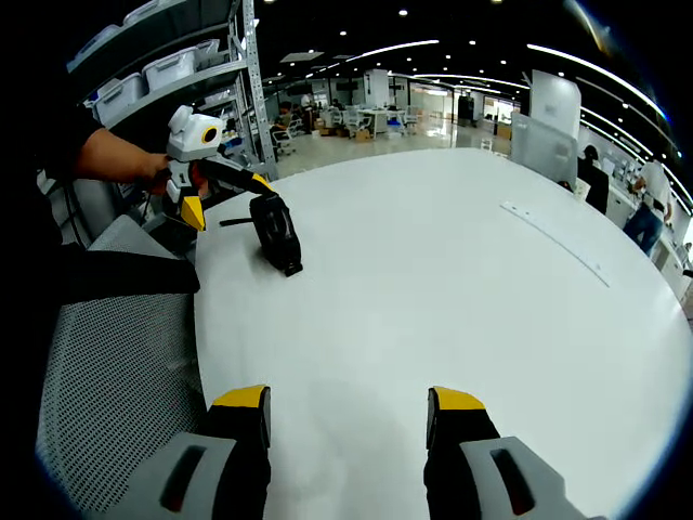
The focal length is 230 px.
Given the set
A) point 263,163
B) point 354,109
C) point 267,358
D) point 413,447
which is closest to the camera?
point 413,447

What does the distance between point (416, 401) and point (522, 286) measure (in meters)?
0.196

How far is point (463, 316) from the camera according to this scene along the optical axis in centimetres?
20.9

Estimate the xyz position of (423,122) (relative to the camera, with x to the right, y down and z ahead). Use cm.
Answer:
(171.5, -351.3, 426.5)

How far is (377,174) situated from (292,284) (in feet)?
1.234

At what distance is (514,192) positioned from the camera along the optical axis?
44.0cm

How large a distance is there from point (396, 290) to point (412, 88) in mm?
6132

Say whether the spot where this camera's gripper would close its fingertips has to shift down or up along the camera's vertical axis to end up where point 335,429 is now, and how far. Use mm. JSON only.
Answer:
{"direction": "down", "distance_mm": 57}

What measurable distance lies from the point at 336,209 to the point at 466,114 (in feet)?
20.100

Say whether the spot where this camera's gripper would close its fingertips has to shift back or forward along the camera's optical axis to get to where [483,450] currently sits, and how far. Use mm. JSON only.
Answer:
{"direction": "back", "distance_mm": 79}

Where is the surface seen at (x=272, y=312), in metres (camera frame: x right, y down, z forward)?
(-0.083, 0.041, 0.235)

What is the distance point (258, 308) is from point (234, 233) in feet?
0.656

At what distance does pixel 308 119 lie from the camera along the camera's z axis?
446.4cm

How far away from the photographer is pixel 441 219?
0.349 m

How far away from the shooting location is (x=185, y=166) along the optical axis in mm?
258

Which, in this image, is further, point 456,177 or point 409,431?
point 456,177

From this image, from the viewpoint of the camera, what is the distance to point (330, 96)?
4.532 m

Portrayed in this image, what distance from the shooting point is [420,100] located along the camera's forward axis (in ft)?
13.865

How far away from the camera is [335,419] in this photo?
0.500 ft

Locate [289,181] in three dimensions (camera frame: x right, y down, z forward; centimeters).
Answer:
(-16.1, -24.9, 56.3)

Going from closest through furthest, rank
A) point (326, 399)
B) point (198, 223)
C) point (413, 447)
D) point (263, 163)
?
point (413, 447)
point (326, 399)
point (198, 223)
point (263, 163)

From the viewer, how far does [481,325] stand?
0.653ft

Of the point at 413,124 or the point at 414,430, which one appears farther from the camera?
the point at 413,124

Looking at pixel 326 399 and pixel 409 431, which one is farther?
pixel 326 399

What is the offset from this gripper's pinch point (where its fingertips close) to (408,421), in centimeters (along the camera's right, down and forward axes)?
(4.1, 5.1, 2.0)

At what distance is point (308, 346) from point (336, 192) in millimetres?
346

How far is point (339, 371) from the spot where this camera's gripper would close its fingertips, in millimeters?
62
